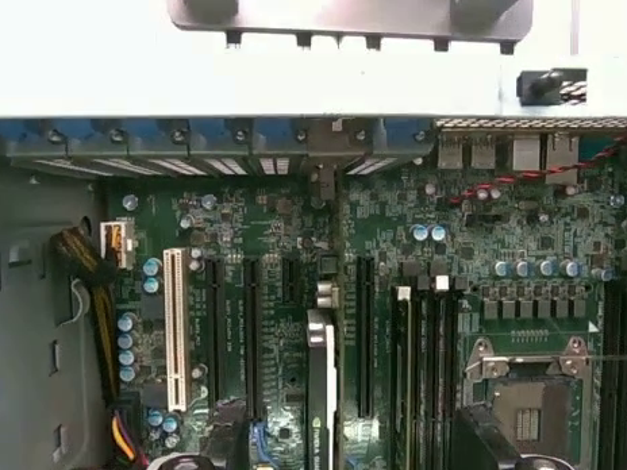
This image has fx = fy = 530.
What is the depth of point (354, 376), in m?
0.30
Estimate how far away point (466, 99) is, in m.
0.14
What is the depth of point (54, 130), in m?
0.17
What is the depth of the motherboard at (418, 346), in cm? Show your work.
Real size ≈ 27.2 cm
Opposite edges: (119, 346), (603, 346)
Size in the image = 603 - 119 = 484 px
Distance = focal length * real size / size in the image = 530 * 27.2 / 484 = 29.8 cm
